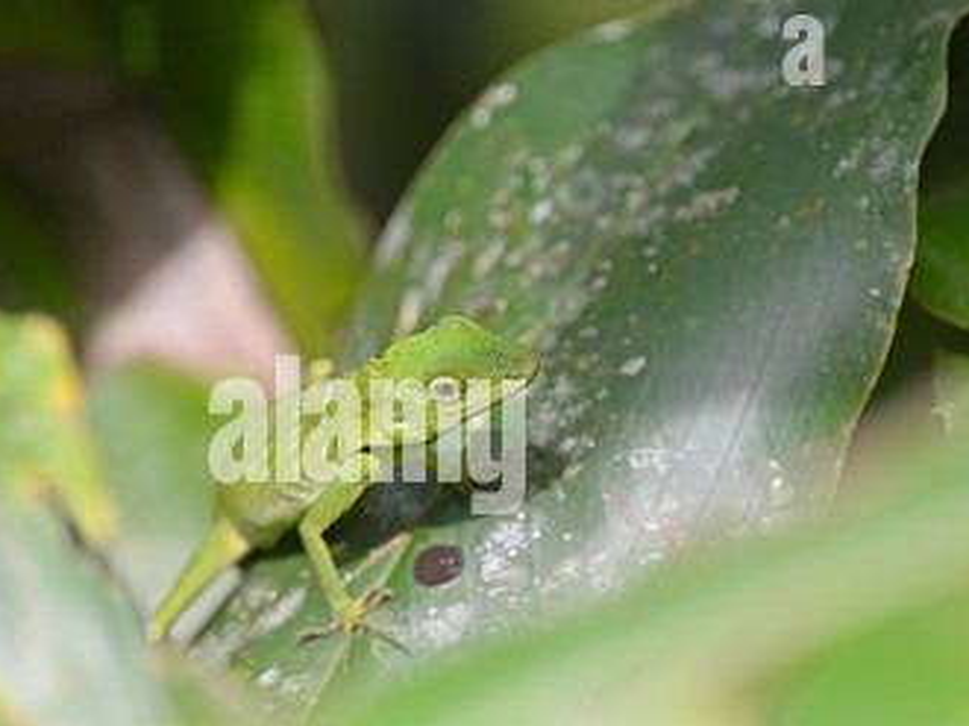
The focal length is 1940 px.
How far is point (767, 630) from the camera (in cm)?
13.2
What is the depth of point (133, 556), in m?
0.281
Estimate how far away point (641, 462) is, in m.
0.220
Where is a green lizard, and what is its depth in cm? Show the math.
Pixel: (371, 451)
Edge pixels: (154, 639), (494, 333)
Apparent span = √((494 - 154)² + (639 - 333)²) = 457 px
Actual span ≈ 5.8 cm
Depth = focal length · actual span / apparent span = 1940 · 5.8 / 457 = 24.6 cm
